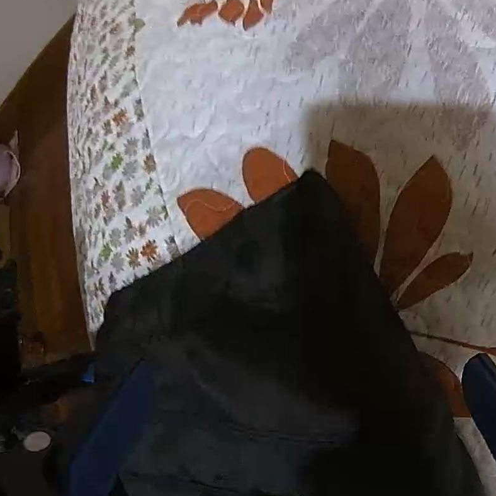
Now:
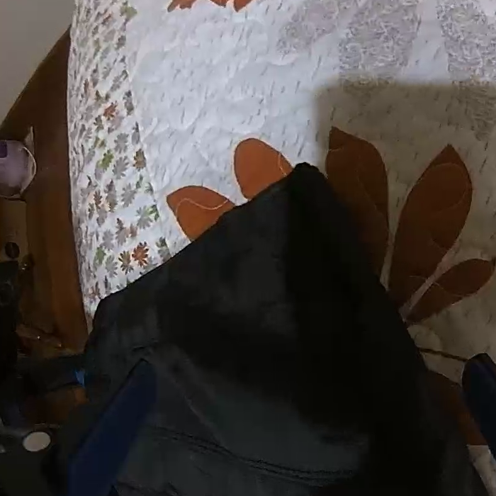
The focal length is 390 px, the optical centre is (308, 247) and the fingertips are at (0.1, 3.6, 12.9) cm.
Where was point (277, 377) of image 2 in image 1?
[289, 355]
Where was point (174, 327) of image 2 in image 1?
[189, 316]
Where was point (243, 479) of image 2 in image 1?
[256, 453]
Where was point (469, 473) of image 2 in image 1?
[455, 443]
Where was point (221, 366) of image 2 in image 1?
[235, 350]
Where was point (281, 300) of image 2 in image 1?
[289, 290]
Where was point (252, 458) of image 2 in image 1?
[265, 430]
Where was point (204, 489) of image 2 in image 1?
[215, 467]
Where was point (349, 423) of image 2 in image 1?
[349, 398]
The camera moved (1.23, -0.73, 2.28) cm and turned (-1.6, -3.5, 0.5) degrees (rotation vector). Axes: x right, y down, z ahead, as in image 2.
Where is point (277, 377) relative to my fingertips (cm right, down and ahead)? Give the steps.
Match in image 1: (289, 355)
Lens distortion: small
Without the rotation = (289, 355) rotated by (1.6, 3.5, -0.5) degrees = (314, 343)
Disparity in x = 314 - 277 = 37 px
Pixels from centre = 314 - 308 = 6 px
Depth = (focal length * move right - pixels from centre * move ahead) / disparity = (390 * 1.23 - 6 * 2.28) / 37 = (479.7 - 13.68) / 37 = 466.02 / 37 = 12.6 cm
Right of the camera ≈ -1.0 cm
Down from the camera ≈ 4.4 cm
Offset = (right, down, depth) - fingertips = (-1.0, 4.4, 12.6) - (0.1, 3.6, 12.9) = (-1.1, 0.8, -0.3) cm
Between the fingers? yes
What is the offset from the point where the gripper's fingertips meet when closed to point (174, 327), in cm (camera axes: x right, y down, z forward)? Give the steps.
Match in image 1: (189, 316)
Lens distortion: small
Without the rotation = (189, 316) rotated by (1.6, 3.5, -0.5) degrees = (216, 305)
Disparity in x = 216 - 174 = 42 px
Pixels from centre = 216 - 308 = -92 px
Depth = (focal length * move right - pixels from centre * move ahead) / disparity = (390 * 1.23 - (-92) * 2.28) / 42 = (479.7 - (-209.76)) / 42 = 689.46 / 42 = 16.4 cm
Right of the camera ≈ -6.0 cm
Down from the camera ≈ 3.6 cm
Offset = (right, down, depth) - fingertips = (-6.0, 3.6, 16.4) - (0.1, 3.6, 12.9) = (-6.1, 0.0, 3.5) cm
Between the fingers? no
